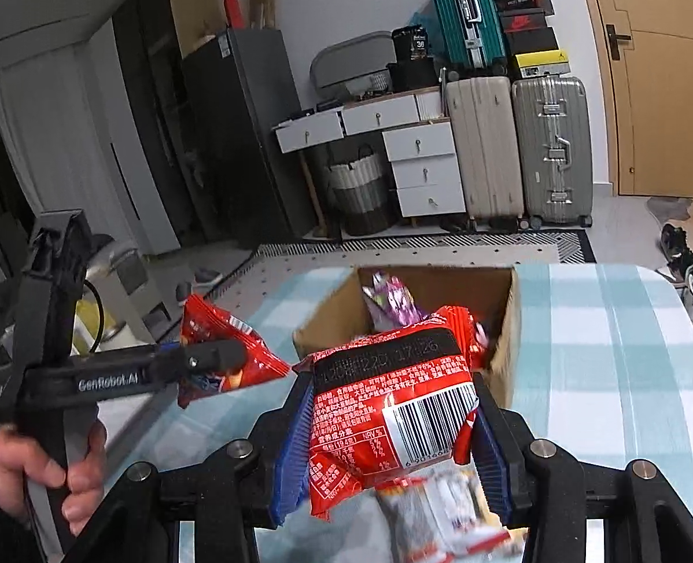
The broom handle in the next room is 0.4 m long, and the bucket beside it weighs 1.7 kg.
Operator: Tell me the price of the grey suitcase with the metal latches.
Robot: Can't tell from the photo
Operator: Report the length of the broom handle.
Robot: The broom handle is 0.4 m long.
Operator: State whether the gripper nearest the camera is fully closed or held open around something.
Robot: Held open around something
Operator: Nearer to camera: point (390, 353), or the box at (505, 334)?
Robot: Point (390, 353)
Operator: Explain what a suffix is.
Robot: A suffix is a group of letters added to the end of a word to change its meaning or function.
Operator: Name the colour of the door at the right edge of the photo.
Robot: Light brown
